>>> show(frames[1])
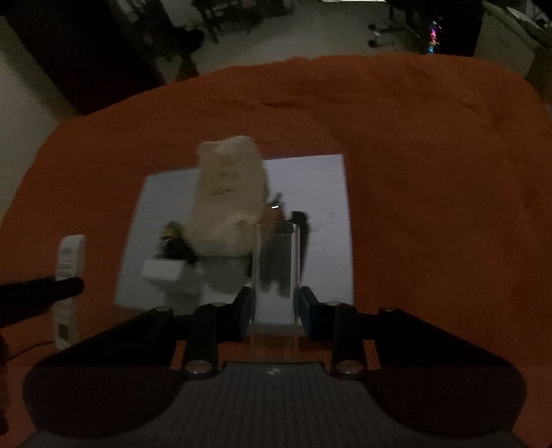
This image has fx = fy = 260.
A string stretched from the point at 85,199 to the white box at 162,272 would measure 428 millimeters.
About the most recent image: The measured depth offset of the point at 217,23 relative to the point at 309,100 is 1380 millimeters.
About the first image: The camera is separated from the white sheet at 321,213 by 345 millimeters.
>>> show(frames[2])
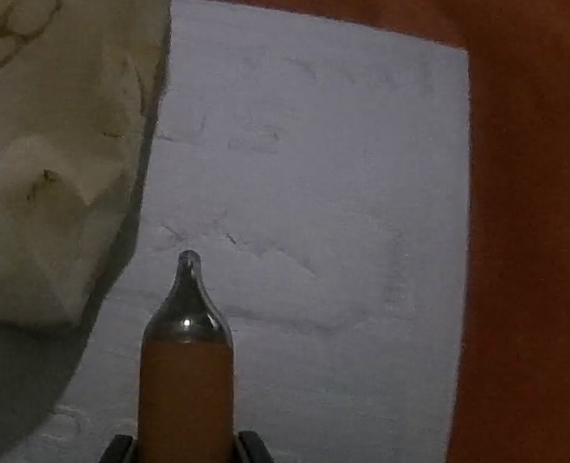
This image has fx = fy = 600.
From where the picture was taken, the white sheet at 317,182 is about 214 millimeters away.
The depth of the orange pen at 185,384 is 123 millimeters.
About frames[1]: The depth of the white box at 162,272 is 284 millimeters.
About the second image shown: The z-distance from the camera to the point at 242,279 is 194 millimeters.
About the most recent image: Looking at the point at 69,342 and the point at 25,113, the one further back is the point at 69,342.
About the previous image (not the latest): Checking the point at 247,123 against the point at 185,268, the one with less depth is the point at 185,268.
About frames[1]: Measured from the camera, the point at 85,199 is 505 millimeters away.
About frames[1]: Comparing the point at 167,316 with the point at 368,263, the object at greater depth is the point at 368,263.
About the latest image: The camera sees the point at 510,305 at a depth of 226 millimeters.
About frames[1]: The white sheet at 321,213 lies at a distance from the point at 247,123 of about 279 millimeters.
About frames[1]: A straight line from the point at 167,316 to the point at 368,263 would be 287 millimeters long.
